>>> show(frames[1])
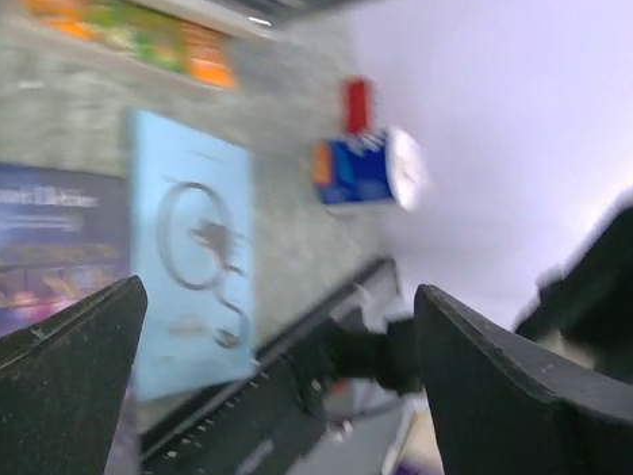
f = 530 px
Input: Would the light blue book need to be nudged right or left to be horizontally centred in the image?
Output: Right.
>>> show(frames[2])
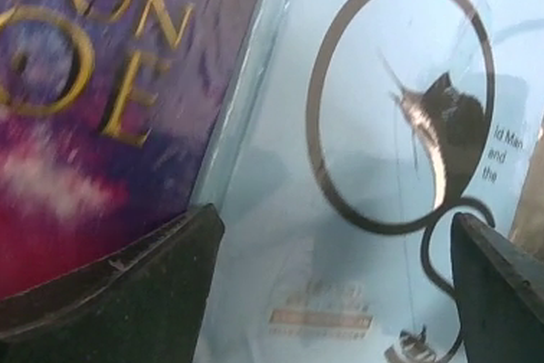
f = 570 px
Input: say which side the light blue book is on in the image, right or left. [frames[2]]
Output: Right.
